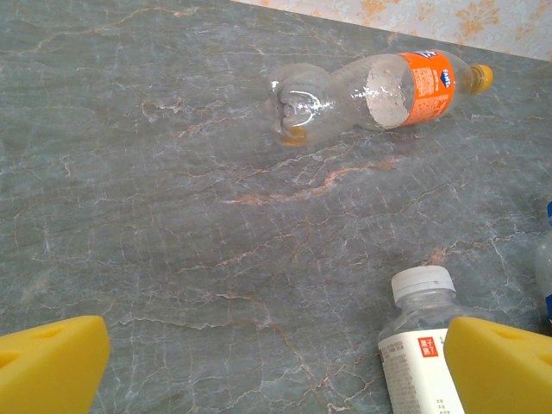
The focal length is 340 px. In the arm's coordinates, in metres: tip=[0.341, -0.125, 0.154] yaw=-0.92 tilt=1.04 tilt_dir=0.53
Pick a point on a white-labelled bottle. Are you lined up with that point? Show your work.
White-labelled bottle: pixel (423, 345)
Spot straight below the gripper: (233, 385)
Offset right in the image ≈ 0.105 m
Offset up in the image ≈ 0.018 m
Image right, in the arm's axes = (cos(yaw), sin(yaw)) = (cos(-0.92), sin(-0.92)) = (0.606, -0.796)
Image up, in the arm's axes = (-sin(yaw), cos(yaw)) = (0.796, 0.606)
Move = offset right · image right + offset up · image up = 0.105 · (0.606, -0.796) + 0.018 · (0.796, 0.606) = (0.078, -0.073) m
New position = tip + move = (0.341, -0.125) + (0.078, -0.073) = (0.419, -0.198) m
Length of the move = √(0.078² + (-0.073)²) = 0.107 m
Lined up (within 0.02 m)? 0.107 ≥ 0.02, so no
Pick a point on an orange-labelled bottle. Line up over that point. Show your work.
Orange-labelled bottle: pixel (379, 86)
Spot straight below the gripper: (233, 385)
Offset right in the image ≈ 0.110 m
Offset up in the image ≈ 0.233 m
Image right, in the arm's axes = (cos(yaw), sin(yaw)) = (cos(-0.92), sin(-0.92)) = (0.606, -0.796)
Image up, in the arm's axes = (-sin(yaw), cos(yaw)) = (0.796, 0.606)
Move = offset right · image right + offset up · image up = 0.110 · (0.606, -0.796) + 0.233 · (0.796, 0.606) = (0.252, 0.054) m
New position = tip + move = (0.341, -0.125) + (0.252, 0.054) = (0.593, -0.071) m
Length of the move = √(0.252² + 0.054²) = 0.258 m
Lined up to begin with (within 0.02 m)? 0.258 ≥ 0.02, so no
